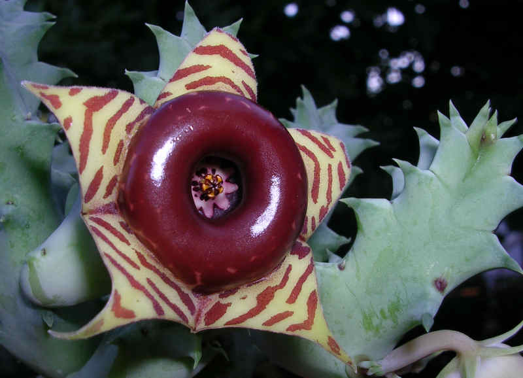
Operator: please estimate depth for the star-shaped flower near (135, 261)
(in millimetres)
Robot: about 110 millimetres
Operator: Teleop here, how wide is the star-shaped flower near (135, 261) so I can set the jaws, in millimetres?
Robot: about 51 millimetres
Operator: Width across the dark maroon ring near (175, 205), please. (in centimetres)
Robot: about 2.6 centimetres
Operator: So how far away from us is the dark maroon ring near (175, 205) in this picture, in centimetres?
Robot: about 10.9 centimetres
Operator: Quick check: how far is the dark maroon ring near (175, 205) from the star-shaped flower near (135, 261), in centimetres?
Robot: about 0.9 centimetres
